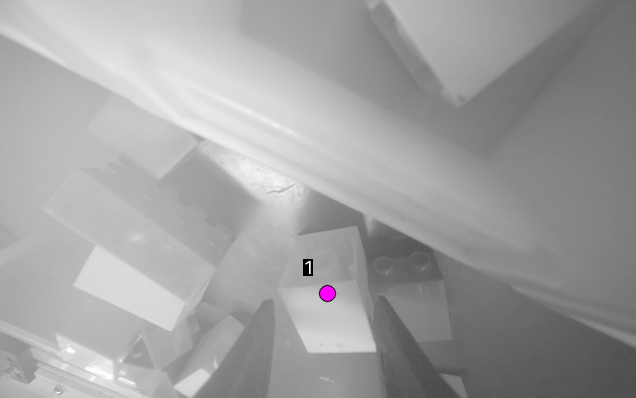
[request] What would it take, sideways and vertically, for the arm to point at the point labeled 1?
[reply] 4 millimetres right, then 14 millimetres up
